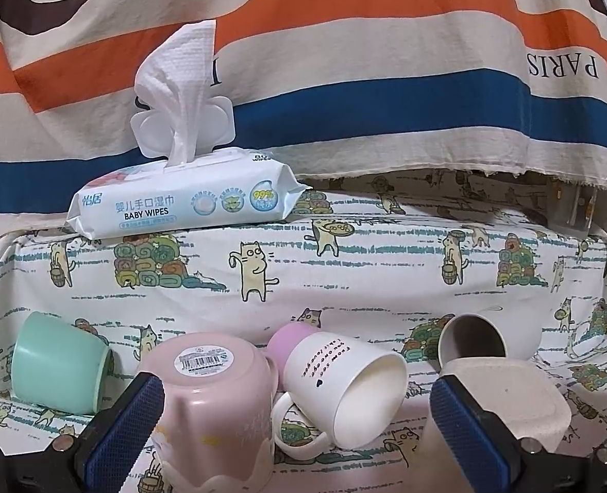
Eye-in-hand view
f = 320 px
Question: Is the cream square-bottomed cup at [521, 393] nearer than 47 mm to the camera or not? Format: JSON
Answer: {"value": false}

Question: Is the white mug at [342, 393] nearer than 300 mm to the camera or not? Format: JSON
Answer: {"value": true}

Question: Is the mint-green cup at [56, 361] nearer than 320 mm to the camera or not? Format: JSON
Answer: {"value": true}

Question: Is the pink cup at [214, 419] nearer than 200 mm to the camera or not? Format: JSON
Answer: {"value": true}

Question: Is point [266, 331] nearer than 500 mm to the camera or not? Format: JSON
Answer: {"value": true}

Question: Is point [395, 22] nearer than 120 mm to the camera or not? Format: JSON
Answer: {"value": false}

